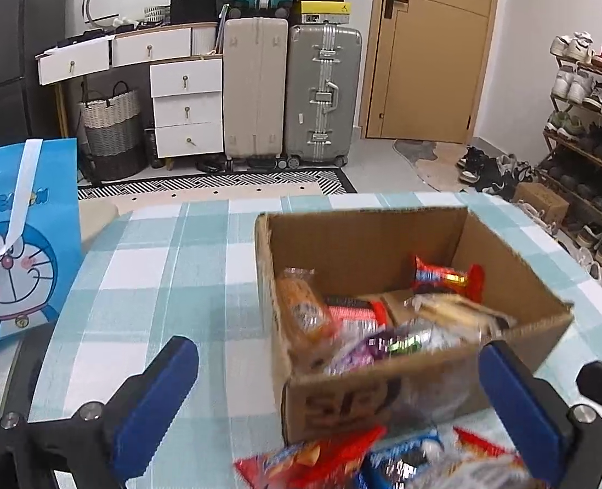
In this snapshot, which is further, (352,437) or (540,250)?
(540,250)

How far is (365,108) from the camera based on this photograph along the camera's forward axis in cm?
290.8

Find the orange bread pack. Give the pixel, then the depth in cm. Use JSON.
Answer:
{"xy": [301, 314], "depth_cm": 27.3}

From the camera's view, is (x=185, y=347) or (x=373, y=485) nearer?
(x=185, y=347)

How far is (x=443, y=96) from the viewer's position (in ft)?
9.43

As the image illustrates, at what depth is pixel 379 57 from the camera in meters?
2.63

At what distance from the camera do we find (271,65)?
172.8cm

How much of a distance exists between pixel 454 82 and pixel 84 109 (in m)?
3.19

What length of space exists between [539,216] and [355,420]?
2.04 metres

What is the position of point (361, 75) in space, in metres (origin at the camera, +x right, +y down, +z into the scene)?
(0.513, -1.526, 2.727)

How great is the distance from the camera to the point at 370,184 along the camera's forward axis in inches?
82.13

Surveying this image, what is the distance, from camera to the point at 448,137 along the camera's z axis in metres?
3.14

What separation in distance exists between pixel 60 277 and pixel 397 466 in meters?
0.56

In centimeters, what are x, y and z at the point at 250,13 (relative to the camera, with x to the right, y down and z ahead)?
(-33.2, -132.9, 160.4)

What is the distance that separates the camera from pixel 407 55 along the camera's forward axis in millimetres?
2629

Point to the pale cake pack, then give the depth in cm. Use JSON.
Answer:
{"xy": [458, 311], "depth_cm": 27.3}

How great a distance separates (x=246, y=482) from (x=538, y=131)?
304.0 centimetres

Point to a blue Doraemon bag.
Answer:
(11, 240)

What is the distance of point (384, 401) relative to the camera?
0.21 metres

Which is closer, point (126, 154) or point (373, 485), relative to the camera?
point (373, 485)

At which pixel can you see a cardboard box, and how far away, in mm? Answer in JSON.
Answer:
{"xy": [392, 393], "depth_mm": 208}
